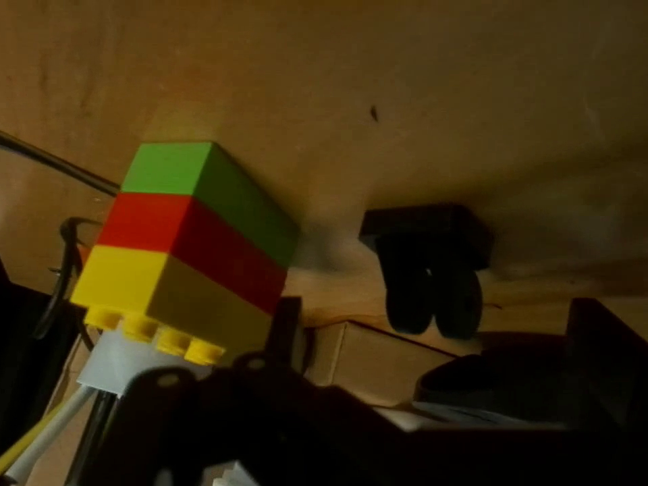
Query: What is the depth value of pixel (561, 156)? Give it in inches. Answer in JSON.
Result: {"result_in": 4.5}
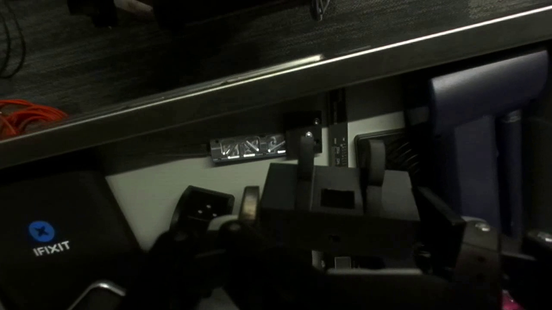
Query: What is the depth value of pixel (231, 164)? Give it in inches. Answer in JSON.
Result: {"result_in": 11.3}
